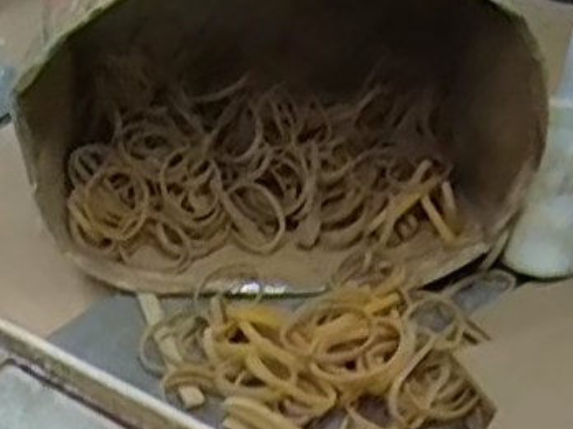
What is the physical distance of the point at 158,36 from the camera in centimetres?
76.4

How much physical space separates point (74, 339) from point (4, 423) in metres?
0.076

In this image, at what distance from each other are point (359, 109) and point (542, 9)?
0.432m

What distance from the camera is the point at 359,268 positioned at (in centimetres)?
65.0

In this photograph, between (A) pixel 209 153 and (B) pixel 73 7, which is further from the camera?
(A) pixel 209 153

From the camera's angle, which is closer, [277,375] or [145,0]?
[277,375]

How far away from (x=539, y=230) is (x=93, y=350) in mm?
290

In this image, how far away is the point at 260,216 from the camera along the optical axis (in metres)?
0.692

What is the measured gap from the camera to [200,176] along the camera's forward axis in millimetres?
688

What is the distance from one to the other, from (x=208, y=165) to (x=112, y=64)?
108mm

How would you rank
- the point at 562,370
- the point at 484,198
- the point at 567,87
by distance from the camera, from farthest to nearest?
the point at 484,198 > the point at 567,87 > the point at 562,370

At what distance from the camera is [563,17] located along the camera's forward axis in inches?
42.54

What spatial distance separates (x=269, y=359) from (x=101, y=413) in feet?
0.326

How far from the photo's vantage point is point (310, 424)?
0.546 meters

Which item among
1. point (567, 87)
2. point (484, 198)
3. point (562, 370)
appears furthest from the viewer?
point (484, 198)

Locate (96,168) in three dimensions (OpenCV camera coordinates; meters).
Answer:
(-0.132, -0.032, 0.683)

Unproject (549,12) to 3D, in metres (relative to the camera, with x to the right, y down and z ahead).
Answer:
(0.283, -0.219, 1.094)

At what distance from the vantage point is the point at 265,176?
2.278ft

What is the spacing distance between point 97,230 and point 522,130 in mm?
280

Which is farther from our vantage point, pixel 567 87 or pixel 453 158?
pixel 453 158

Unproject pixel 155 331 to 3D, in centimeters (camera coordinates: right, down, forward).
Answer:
(-8.1, 7.2, 60.9)

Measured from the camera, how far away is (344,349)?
0.575 metres

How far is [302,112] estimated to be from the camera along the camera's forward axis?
0.724 metres
